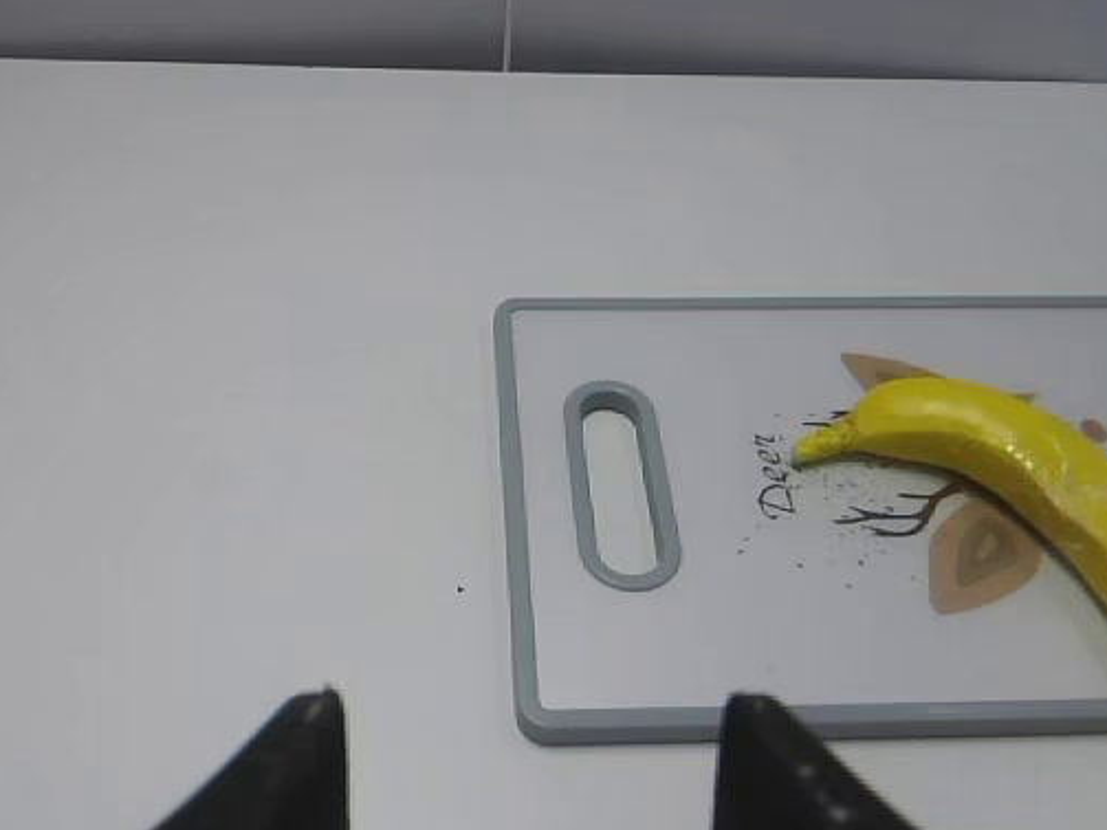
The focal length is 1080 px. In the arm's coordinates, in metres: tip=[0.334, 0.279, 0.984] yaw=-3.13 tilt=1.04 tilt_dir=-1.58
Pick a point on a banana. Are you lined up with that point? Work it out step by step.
Banana: at (973, 430)
Spot straight below the gripper: below the image
Offset right in the image ≈ 0.188 m
Offset up in the image ≈ 0.240 m
Image right, in the arm's axes = (cos(yaw), sin(yaw)) = (cos(-3.13), sin(-3.13)) = (-1.000, -0.012)
Image up, in the arm's axes = (-sin(yaw), cos(yaw)) = (0.012, -1.000)
Move = offset right × image right + offset up × image up = 0.188 × (-1.000, -0.012) + 0.240 × (0.012, -1.000) = (-0.185, -0.242) m
New position = tip + move = (0.334, 0.279) + (-0.185, -0.242) = (0.149, 0.037) m
Distance to move = √((-0.185)² + (-0.242)²) = 0.305 m
Lined up (within 0.02 m)? 0.305 ≥ 0.02, so no
